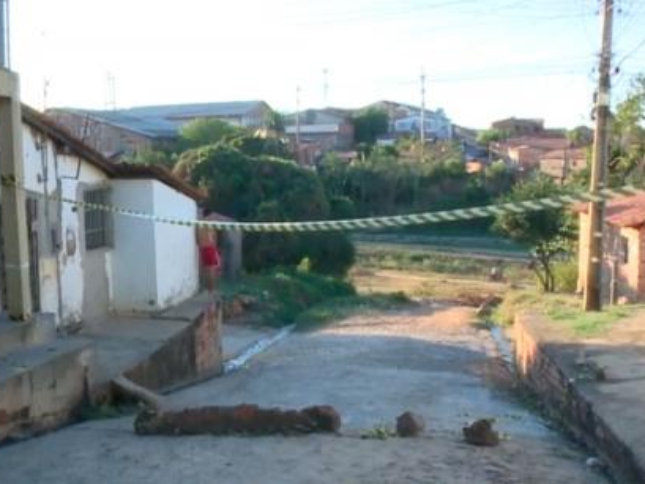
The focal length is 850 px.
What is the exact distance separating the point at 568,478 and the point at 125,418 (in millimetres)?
4739

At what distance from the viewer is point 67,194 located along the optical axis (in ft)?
43.2

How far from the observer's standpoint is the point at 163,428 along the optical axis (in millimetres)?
7660

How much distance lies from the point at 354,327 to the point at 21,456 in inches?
668

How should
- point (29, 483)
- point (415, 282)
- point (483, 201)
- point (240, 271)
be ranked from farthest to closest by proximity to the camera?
1. point (483, 201)
2. point (415, 282)
3. point (240, 271)
4. point (29, 483)

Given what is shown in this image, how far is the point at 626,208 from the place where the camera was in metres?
24.3

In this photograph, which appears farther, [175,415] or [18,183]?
[18,183]

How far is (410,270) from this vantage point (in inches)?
1545

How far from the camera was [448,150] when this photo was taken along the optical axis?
6123 cm

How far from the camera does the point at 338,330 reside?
22860mm

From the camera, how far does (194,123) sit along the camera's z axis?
5277cm

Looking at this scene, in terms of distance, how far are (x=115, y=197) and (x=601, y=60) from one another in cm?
978

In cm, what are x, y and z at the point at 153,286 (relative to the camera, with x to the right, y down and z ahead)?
(-304, 80, 1524)

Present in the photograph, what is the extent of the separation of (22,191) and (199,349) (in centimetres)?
557

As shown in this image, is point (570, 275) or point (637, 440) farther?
point (570, 275)

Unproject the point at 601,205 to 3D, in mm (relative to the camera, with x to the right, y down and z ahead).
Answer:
(5505, -716, 16883)

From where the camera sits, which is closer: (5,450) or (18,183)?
(5,450)

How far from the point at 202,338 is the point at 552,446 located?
26.4 ft

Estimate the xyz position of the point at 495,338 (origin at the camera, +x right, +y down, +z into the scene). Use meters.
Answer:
(4.48, 2.49, 22.05)

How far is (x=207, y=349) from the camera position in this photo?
591 inches

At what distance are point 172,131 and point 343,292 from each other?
39074mm

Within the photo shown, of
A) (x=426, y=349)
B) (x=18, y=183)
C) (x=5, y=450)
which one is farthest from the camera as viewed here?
(x=426, y=349)

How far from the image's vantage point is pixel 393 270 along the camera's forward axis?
3978 cm
